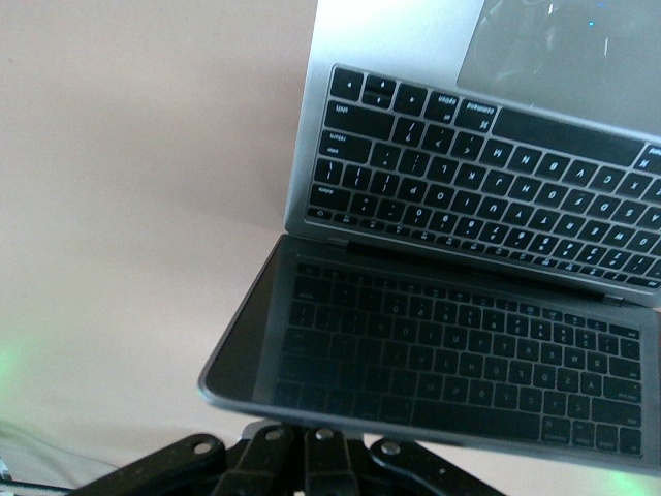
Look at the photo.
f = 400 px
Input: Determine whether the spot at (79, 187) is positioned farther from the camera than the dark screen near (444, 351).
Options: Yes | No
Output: Yes
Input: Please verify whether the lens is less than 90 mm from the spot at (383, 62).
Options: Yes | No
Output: No
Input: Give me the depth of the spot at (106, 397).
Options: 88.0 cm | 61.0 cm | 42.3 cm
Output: 42.3 cm
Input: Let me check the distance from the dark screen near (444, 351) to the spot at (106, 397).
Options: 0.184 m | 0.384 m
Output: 0.384 m
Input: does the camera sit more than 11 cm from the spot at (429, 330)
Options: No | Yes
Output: Yes
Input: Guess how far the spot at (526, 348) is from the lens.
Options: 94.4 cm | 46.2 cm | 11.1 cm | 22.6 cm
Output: 22.6 cm
